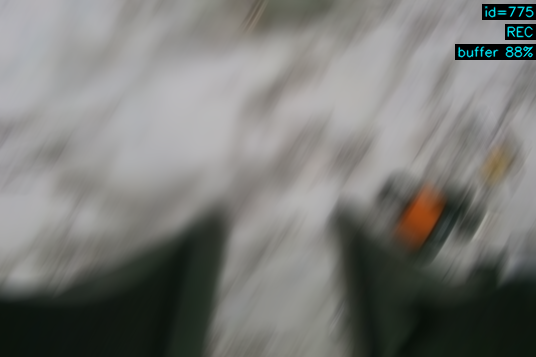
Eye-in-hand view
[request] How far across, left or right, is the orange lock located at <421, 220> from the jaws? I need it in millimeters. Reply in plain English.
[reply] Roughly 119 mm right for the orange lock located at <421, 220>.
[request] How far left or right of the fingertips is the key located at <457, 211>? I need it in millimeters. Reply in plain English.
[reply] About 165 mm right.
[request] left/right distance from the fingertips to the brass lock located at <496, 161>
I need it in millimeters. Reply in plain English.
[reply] 231 mm right to line up with the brass lock located at <496, 161>.
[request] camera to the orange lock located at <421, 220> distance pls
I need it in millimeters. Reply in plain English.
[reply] It's roughly 320 mm from the lens.
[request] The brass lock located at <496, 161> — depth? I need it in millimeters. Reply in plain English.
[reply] That's 398 mm.
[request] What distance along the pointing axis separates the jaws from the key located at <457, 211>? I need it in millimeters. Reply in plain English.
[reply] The key located at <457, 211> is 109 mm ahead.
